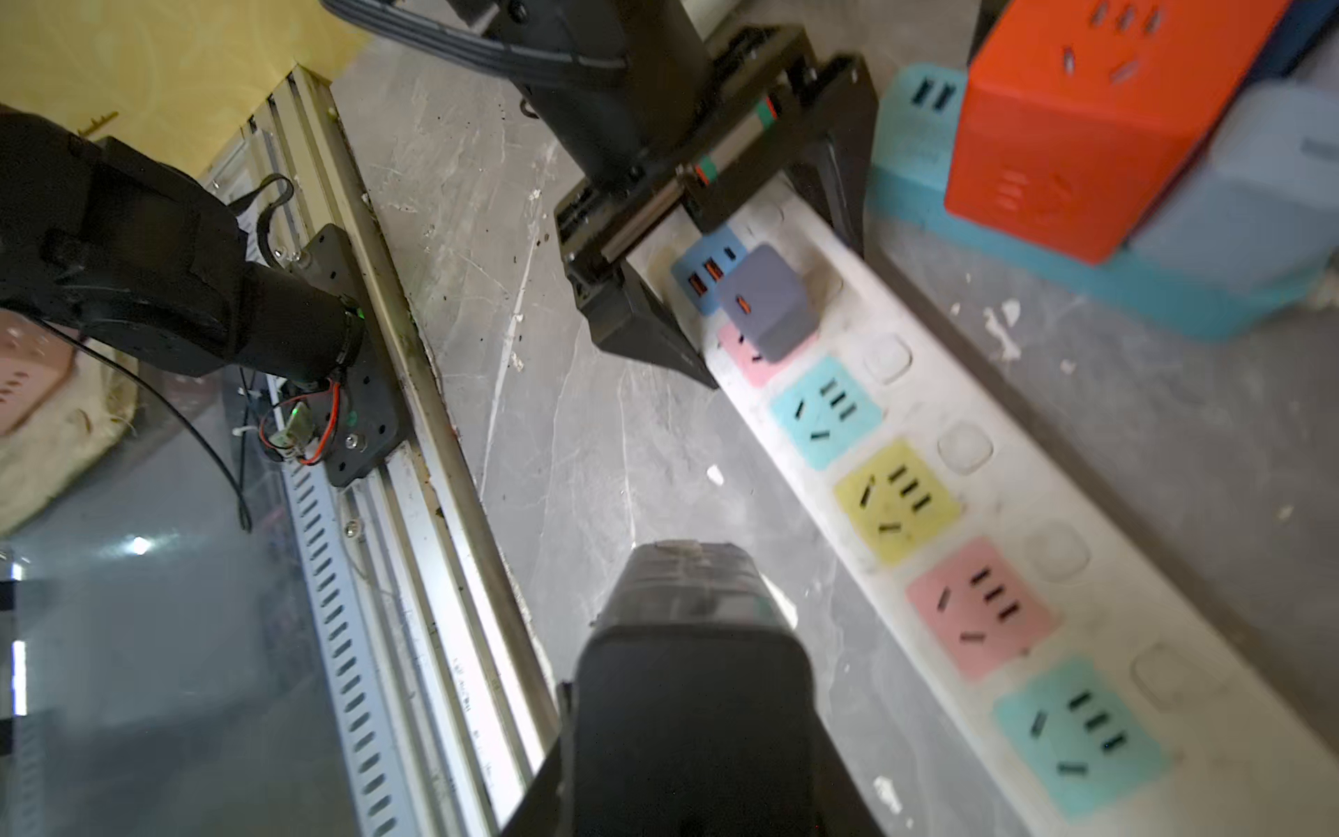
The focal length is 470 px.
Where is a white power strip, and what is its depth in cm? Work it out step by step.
Position in the image: (1127, 730)
Opposite edges: (891, 631), (1061, 470)
Size in pixels = √((1061 - 891)² + (631 - 470)²) = 234 px
Real size ≈ 7.8 cm
Distance = focal length · real size / size in pixels = 470 · 7.8 / 234 = 15.7 cm
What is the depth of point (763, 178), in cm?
16.1
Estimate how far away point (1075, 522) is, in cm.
15.8
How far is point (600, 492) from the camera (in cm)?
25.9
